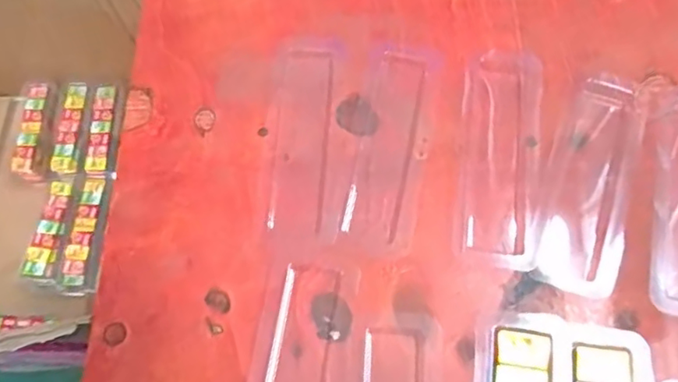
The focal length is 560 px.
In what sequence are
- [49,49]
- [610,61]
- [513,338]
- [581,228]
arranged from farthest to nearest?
[49,49]
[610,61]
[581,228]
[513,338]

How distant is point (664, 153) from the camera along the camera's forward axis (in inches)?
12.89

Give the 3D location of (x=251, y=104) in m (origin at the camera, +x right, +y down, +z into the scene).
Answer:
(-0.055, -0.055, 0.351)

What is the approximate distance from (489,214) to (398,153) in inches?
2.48

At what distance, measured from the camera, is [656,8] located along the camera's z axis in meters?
0.373

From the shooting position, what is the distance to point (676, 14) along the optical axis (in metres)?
0.370

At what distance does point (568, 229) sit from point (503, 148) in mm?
60

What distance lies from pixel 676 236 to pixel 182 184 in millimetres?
281

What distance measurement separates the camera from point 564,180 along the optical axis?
325 millimetres

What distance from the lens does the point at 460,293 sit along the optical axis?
0.300 metres

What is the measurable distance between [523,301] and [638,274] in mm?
64

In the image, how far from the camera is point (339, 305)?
0.299 m

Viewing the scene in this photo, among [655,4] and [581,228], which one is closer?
[581,228]

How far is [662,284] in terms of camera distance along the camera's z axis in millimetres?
295

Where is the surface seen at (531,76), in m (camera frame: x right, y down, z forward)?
(0.121, -0.072, 0.351)

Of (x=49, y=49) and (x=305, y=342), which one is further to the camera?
(x=49, y=49)

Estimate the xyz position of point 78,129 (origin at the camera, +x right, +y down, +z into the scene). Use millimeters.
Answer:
(-340, -81, 727)

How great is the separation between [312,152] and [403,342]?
0.401 ft

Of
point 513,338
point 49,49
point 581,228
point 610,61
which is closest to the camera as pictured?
point 513,338

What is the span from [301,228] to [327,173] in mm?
37

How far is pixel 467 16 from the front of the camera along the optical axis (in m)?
0.374

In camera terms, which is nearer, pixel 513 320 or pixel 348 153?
pixel 513 320

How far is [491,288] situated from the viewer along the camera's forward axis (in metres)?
0.300
